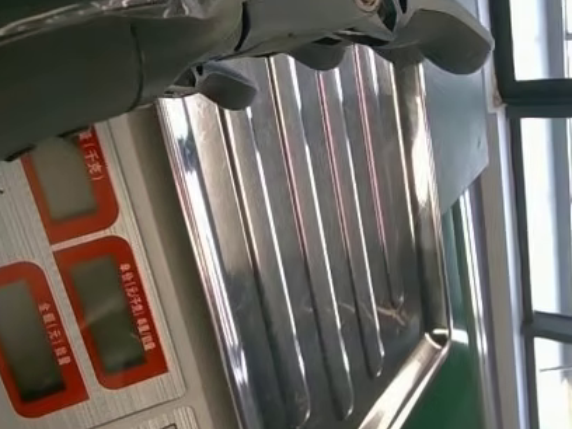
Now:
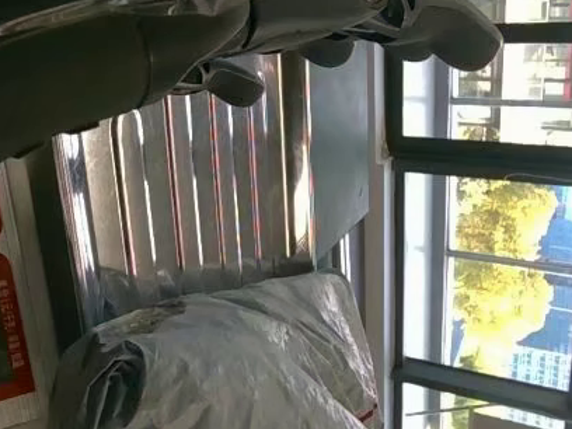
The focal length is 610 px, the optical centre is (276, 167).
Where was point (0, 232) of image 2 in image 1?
[118, 216]
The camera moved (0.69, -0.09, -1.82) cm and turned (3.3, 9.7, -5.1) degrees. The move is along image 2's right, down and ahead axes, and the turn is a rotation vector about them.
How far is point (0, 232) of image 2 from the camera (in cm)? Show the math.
Match in image 1: (118, 216)
Lens distortion: small
Without the rotation = (118, 216) rotated by (-3.3, -9.7, 5.1) degrees = (-5, 236)
Disparity in x = -5 - 0 = -5 px, too small to triangulate
Estimated depth ≈ 23.9 cm
